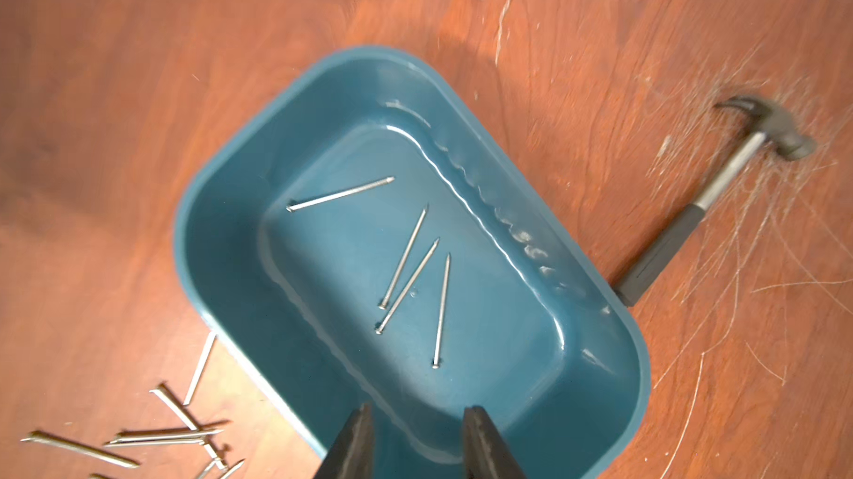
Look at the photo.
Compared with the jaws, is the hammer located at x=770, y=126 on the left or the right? right
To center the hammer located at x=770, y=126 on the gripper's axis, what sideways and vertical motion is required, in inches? right by 9.4, up by 2.5
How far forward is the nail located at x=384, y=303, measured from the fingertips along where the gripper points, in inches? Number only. 4.6
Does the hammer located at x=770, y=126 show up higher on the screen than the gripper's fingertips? yes
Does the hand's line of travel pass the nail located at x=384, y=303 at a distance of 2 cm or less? no
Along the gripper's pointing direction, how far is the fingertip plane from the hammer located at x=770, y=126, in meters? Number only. 0.170
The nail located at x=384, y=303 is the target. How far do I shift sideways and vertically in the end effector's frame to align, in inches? left by 1.2, down by 1.6
